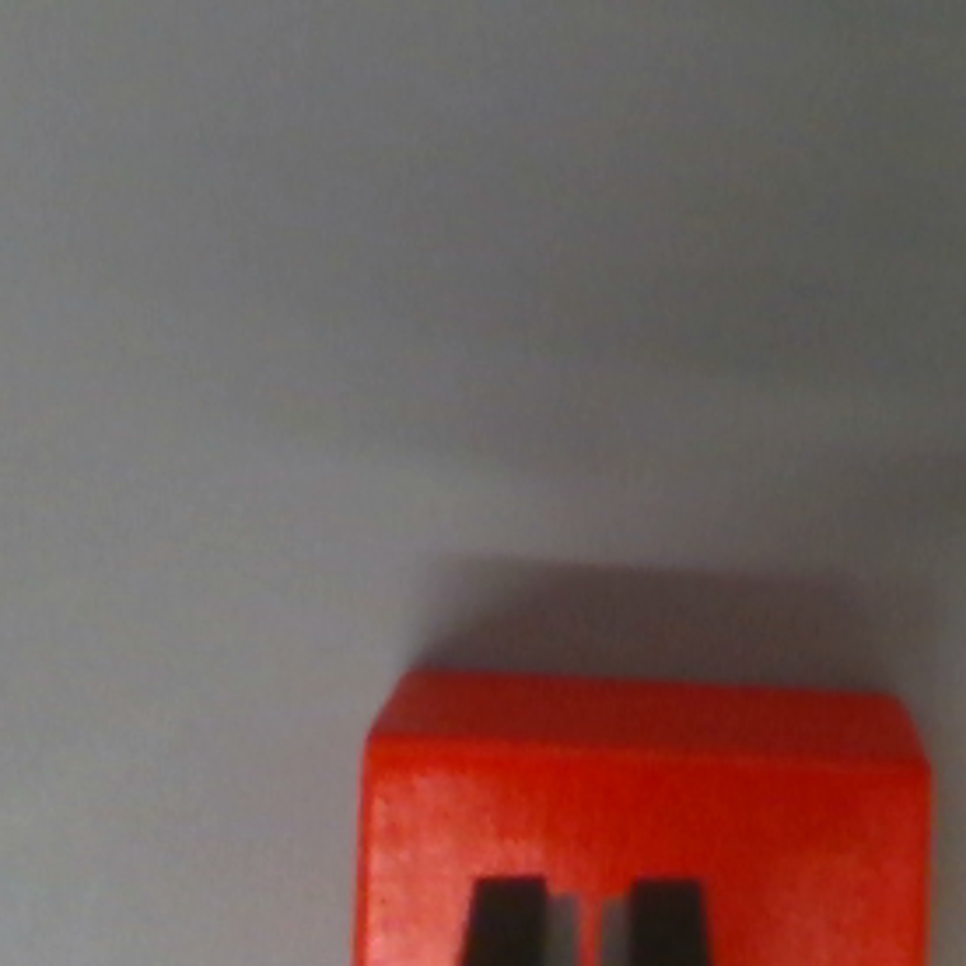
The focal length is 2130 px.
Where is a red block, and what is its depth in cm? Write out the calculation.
Location: (771, 796)
Edges: (363, 856), (926, 871)
Size in pixels = √((926 - 363)² + (871 - 856)²) = 563 px
Real size ≈ 4.3 cm
Distance = focal length · real size / size in pixels = 2130 · 4.3 / 563 = 16.3 cm
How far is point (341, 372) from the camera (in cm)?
18.5
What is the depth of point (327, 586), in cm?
18.5
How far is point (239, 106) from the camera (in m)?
0.18
